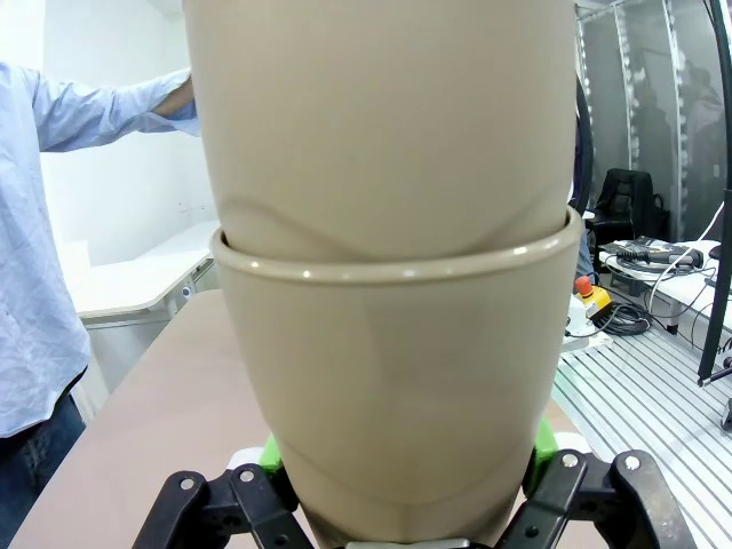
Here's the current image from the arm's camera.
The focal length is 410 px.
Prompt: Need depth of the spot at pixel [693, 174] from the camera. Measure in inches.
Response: 84.9

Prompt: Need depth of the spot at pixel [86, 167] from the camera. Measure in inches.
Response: 67.8

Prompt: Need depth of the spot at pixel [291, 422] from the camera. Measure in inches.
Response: 3.2

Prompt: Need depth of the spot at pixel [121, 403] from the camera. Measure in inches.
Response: 19.8

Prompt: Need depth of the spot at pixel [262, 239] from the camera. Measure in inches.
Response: 2.5

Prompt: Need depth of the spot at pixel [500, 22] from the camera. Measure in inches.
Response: 1.8

